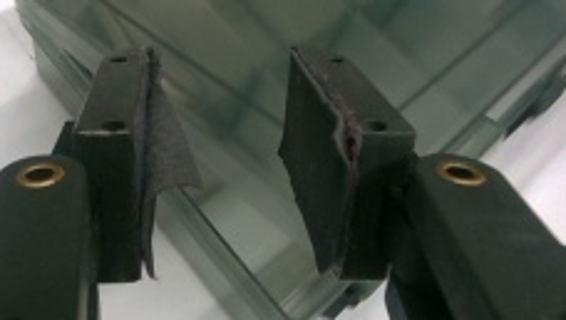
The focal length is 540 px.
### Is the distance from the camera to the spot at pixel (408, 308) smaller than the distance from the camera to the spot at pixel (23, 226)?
No.

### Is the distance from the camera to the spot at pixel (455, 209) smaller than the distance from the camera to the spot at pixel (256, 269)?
Yes.

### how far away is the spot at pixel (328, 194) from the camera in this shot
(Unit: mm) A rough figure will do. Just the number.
95

